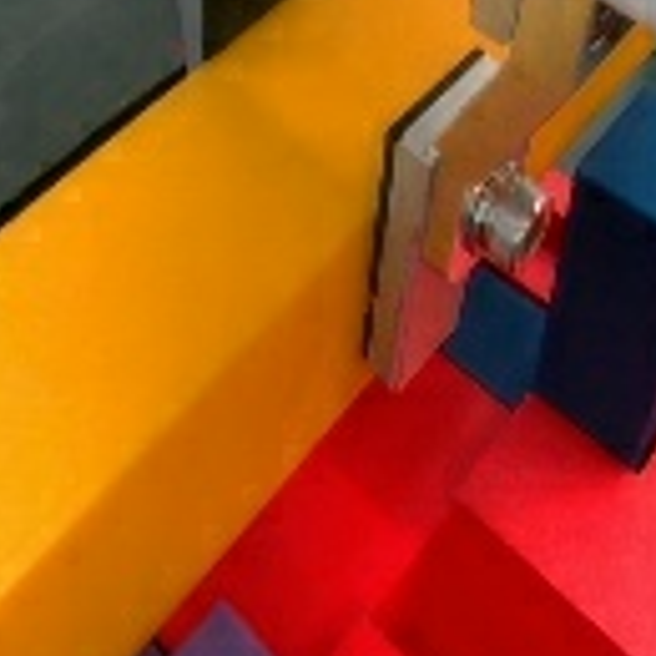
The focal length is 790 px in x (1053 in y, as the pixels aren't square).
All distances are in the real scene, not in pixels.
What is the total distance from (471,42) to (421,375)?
104 mm

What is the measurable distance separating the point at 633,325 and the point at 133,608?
124mm

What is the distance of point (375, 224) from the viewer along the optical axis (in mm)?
118

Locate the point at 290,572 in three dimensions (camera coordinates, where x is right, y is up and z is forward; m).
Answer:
(-0.010, -0.047, 0.198)

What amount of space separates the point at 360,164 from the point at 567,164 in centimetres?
25.2

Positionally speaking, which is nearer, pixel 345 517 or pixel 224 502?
pixel 224 502

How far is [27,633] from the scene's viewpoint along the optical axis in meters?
0.09

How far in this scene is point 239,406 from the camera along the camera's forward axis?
108mm

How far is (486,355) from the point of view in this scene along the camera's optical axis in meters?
0.23

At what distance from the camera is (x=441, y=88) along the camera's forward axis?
0.12 m

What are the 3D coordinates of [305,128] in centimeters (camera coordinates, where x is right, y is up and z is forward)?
(-0.4, 2.3, 12.5)

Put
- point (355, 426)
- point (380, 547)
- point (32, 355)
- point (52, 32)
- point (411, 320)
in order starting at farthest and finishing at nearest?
point (52, 32)
point (355, 426)
point (380, 547)
point (411, 320)
point (32, 355)

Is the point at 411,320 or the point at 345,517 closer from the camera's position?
the point at 411,320

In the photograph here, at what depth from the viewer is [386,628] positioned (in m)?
0.21

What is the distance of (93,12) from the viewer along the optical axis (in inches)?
14.25

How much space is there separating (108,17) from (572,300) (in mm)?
257

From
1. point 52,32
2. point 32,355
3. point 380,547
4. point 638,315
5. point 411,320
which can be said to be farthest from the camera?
point 52,32

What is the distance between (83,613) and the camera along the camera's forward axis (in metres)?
0.10

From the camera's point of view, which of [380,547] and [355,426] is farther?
[355,426]

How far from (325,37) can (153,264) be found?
0.156 ft

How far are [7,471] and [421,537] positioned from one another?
0.13 meters

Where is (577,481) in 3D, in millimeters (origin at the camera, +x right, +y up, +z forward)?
(62, -29, 200)

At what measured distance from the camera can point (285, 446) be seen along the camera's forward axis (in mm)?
125
